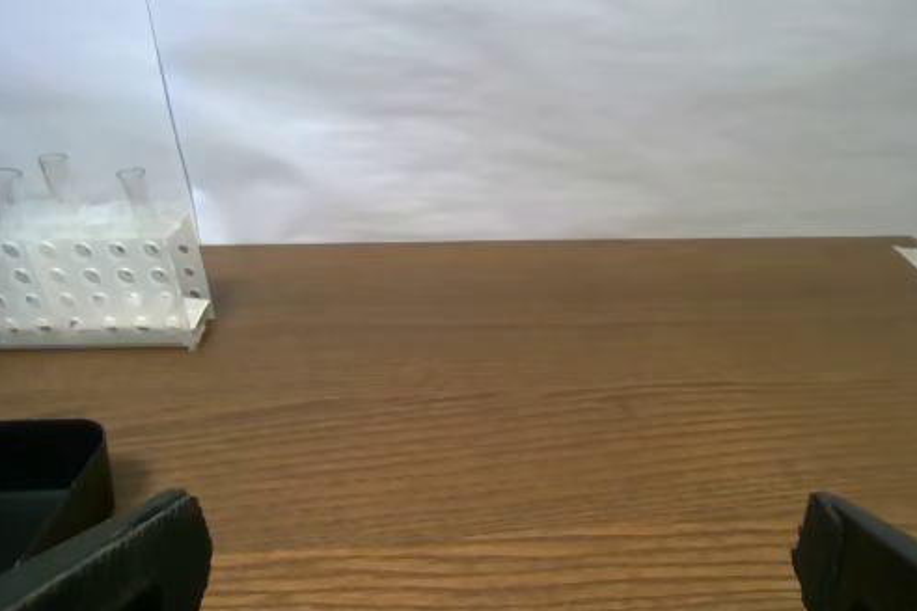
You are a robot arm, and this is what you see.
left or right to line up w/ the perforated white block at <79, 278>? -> left
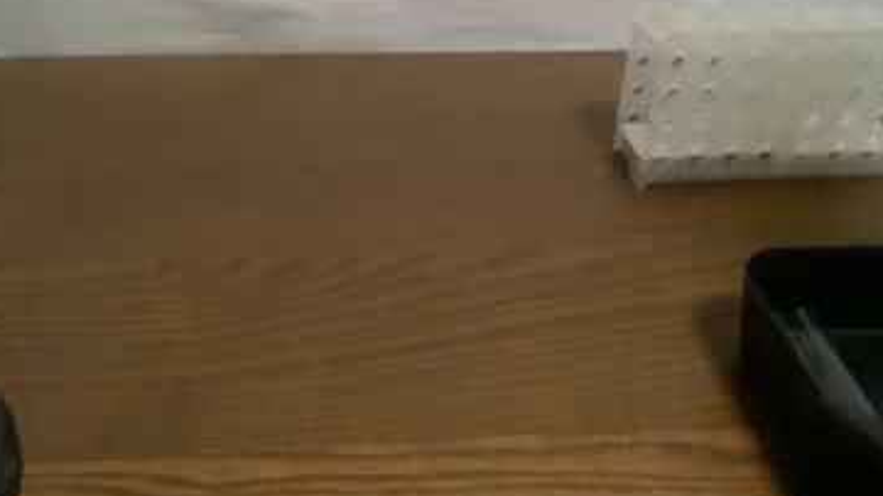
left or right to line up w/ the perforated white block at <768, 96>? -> right
